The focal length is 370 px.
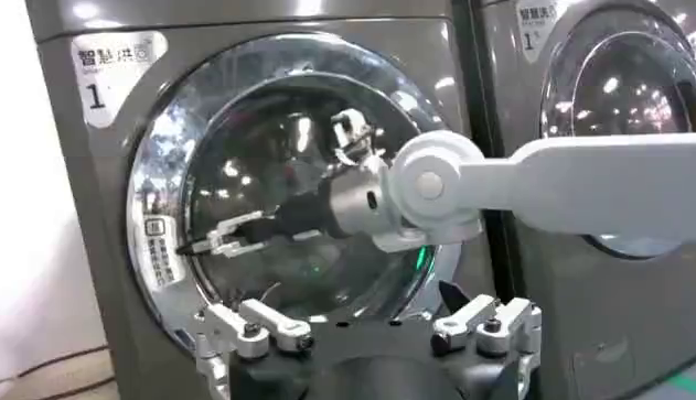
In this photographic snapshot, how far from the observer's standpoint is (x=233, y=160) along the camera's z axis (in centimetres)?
55.8

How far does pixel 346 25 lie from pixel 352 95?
0.13 metres

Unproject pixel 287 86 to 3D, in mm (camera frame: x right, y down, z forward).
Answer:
(-95, -177, 571)

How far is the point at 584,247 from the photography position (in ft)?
2.46

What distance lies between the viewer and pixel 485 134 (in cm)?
77.3

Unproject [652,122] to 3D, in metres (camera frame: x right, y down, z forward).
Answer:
(0.771, -0.195, 0.920)

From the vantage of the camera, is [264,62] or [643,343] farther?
[643,343]

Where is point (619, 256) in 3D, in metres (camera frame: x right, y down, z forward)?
(0.595, 0.123, 0.791)

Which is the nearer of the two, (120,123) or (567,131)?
(120,123)

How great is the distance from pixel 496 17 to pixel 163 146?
0.68 m

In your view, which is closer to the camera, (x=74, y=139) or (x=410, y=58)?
(x=74, y=139)

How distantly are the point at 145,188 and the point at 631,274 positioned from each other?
3.191ft

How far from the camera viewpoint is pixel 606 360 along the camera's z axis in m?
0.77

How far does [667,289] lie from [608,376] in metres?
0.26

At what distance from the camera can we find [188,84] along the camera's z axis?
1.685 feet

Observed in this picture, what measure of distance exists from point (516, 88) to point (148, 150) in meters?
0.70

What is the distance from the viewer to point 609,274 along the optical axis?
0.78 meters

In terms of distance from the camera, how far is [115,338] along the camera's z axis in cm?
49.2

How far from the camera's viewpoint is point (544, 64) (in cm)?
77.4

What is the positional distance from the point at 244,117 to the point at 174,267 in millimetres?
240

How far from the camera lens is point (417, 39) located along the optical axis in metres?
0.68
